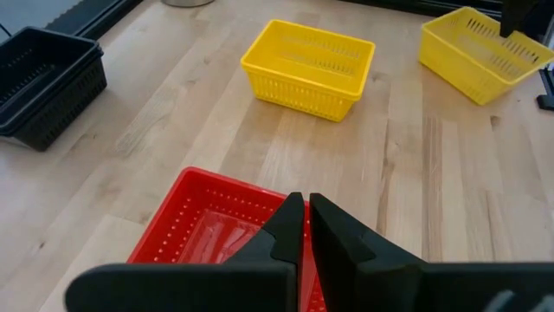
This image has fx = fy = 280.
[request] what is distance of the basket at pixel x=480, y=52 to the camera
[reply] 0.467 m or so.
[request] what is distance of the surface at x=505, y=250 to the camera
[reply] 0.286 m or so.
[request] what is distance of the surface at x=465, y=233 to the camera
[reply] 0.296 m or so.
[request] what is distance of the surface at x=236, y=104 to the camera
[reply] 0.393 m or so.
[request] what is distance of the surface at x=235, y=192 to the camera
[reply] 0.253 m or so.
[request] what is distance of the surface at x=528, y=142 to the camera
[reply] 0.371 m or so.
